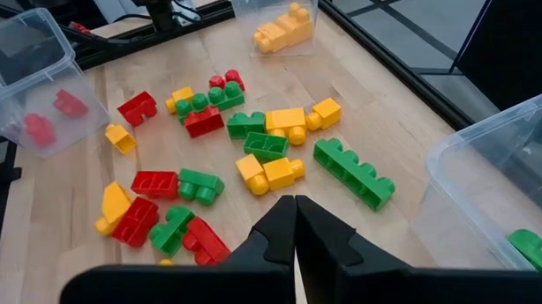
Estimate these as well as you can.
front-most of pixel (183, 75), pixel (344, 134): Pixel (344, 134).
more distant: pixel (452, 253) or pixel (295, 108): Pixel (295, 108).
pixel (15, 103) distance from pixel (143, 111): 18.3 cm.
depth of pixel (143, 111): 53.2 cm.
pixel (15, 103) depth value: 42.9 cm.
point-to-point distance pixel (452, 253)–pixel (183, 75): 57.1 cm.
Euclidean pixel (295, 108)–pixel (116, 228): 32.0 cm.
